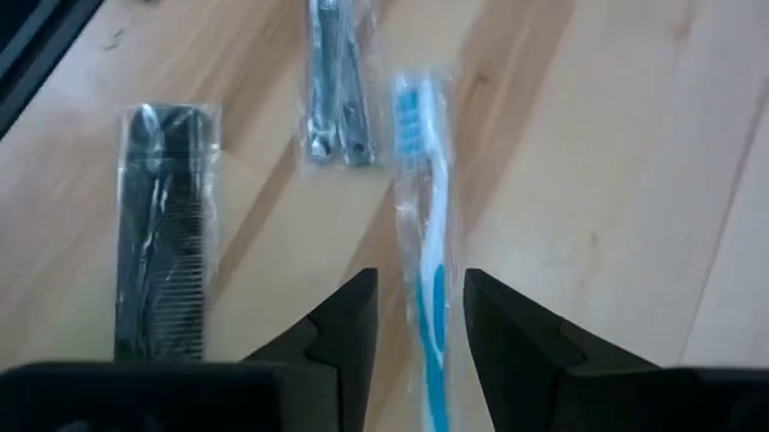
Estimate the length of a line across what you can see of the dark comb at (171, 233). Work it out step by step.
Actual size ~ 3.1 cm
Edges: (119, 232), (205, 234)
Size in the image = sqrt((205 - 119)**2 + (234 - 232)**2) = 86 px
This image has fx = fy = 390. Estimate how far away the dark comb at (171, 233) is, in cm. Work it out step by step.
Distance = focal length * actual size / size in the image = 390 * 3.1 / 86 = 14.1 cm
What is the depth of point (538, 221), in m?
0.158
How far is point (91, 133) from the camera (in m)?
0.152
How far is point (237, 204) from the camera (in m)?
0.151
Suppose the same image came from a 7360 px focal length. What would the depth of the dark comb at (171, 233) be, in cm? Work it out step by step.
Distance = focal length * actual size / size in the image = 7360 * 3.1 / 86 = 265.3 cm
